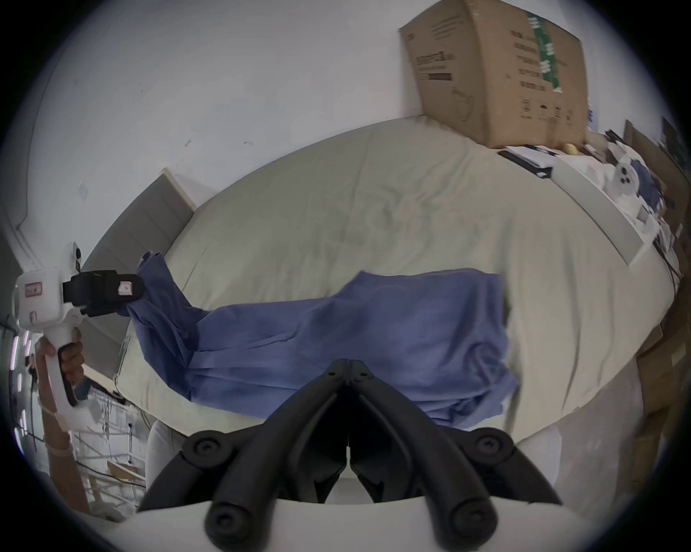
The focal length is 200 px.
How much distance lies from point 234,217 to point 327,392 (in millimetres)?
709

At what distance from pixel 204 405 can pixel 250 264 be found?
0.947 ft

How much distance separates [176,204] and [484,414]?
155.1 cm

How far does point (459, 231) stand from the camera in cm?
27.8

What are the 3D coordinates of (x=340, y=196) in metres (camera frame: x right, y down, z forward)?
(-0.011, -0.183, 0.446)

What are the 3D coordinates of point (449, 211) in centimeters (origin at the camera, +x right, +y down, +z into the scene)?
(17.8, -11.1, 31.0)

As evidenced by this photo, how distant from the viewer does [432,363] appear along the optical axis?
0.551ft

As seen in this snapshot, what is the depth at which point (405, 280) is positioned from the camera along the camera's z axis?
9.59 inches

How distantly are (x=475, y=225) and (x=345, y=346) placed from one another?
0.267 meters

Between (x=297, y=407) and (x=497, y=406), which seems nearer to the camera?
(x=297, y=407)

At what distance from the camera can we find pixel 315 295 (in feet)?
0.972

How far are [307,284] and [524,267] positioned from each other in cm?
32.0

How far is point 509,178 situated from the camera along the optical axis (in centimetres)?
31.7

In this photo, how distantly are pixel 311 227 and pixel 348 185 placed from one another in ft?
0.518

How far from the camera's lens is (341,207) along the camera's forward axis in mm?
416

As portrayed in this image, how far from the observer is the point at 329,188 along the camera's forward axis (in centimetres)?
49.2

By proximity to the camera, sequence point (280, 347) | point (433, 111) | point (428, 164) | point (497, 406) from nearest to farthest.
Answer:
point (497, 406)
point (280, 347)
point (428, 164)
point (433, 111)

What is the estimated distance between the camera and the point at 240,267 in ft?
1.358

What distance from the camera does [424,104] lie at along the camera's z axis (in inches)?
28.22

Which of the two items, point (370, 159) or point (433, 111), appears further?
point (433, 111)

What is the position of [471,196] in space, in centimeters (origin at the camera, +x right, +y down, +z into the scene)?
(23.5, -15.0, 31.7)

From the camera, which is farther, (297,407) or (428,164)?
(428,164)

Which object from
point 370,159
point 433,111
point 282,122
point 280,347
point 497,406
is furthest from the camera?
point 282,122
